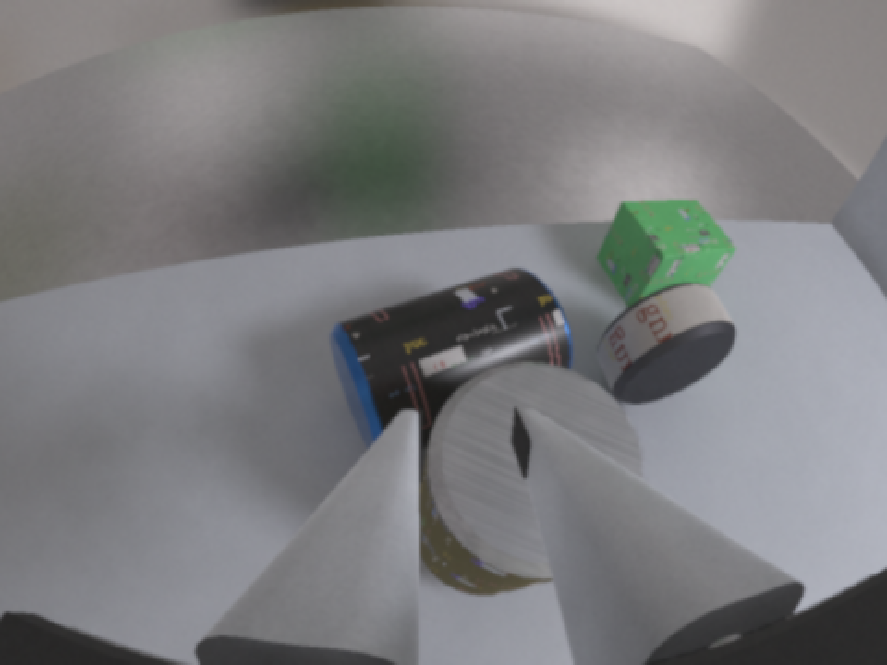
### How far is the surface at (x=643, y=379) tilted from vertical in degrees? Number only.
0

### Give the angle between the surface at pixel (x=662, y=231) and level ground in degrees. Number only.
0

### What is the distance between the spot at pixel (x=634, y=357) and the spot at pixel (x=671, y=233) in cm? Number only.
12

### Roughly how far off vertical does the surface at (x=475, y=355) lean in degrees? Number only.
60

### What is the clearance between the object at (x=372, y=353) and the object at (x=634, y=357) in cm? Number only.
3

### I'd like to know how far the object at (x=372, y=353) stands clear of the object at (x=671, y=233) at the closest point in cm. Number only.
10

